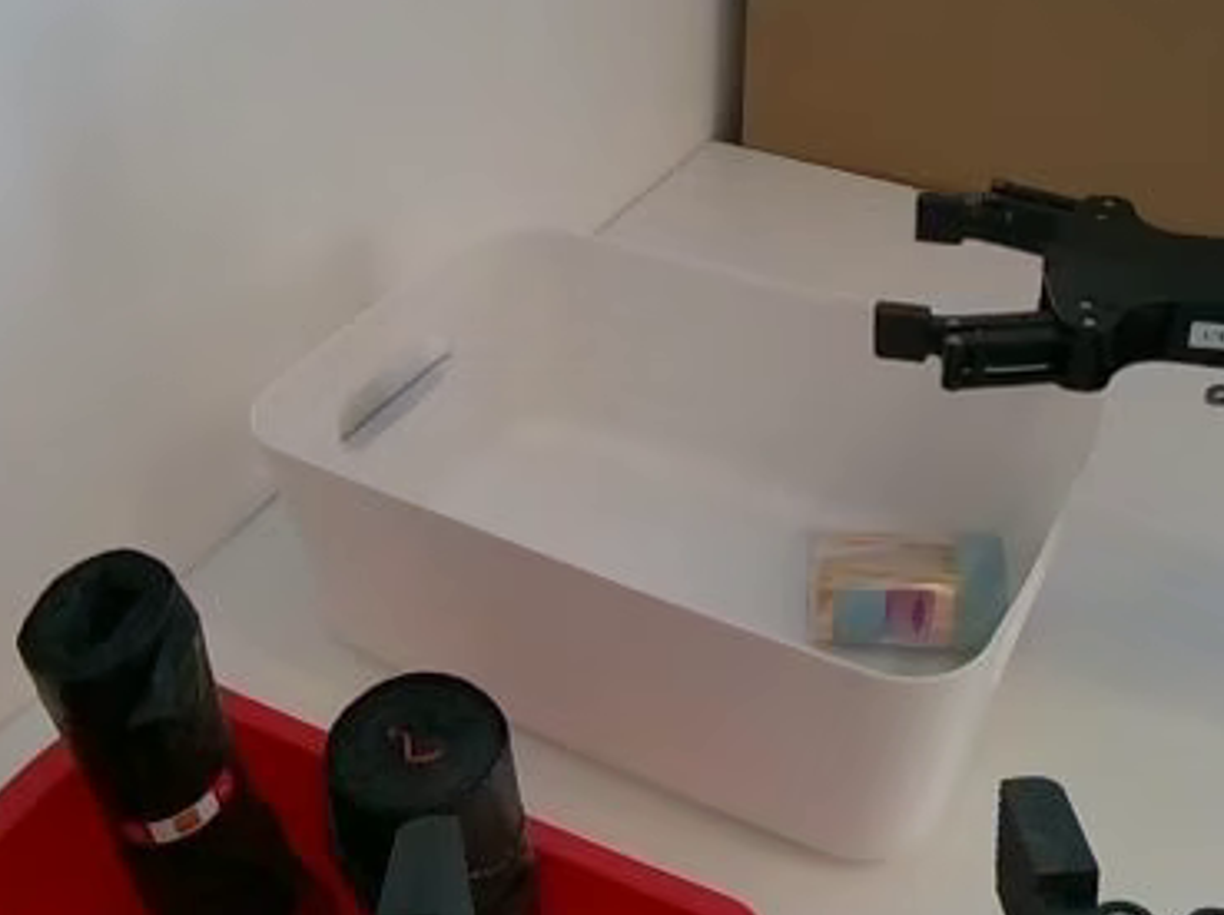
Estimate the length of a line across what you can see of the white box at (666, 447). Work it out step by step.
Physical size ≈ 21.8 cm
Endpoints: (549, 735), (737, 275)
Size in the image = sqrt((737 - 549)^2 + (735 - 275)^2) = 497 px
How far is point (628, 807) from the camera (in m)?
0.50
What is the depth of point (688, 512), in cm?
63.1
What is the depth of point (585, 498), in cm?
64.3
